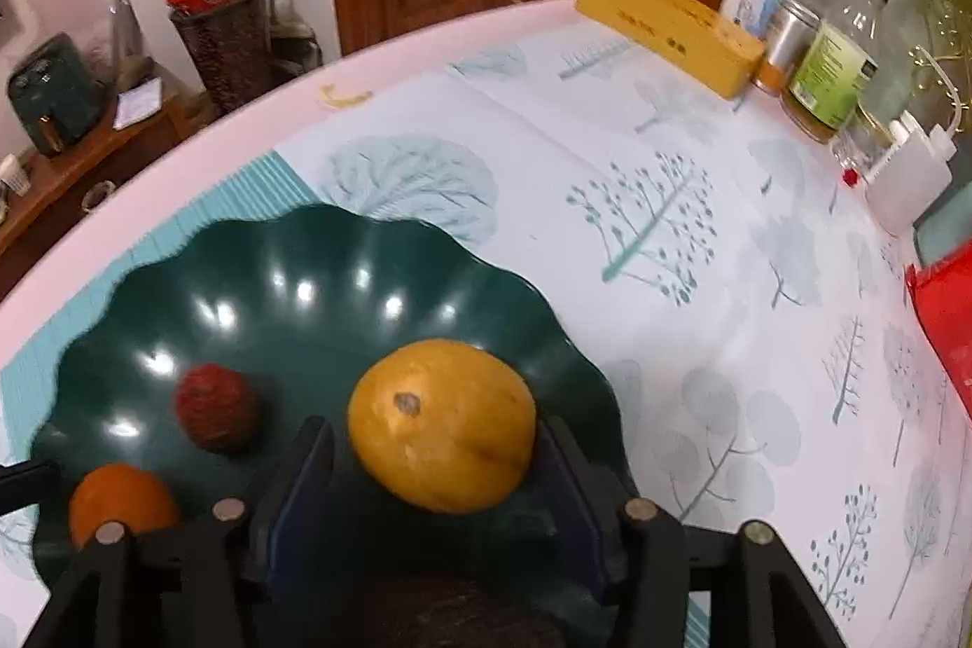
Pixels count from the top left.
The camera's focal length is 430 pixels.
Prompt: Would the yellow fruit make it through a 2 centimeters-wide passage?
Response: No

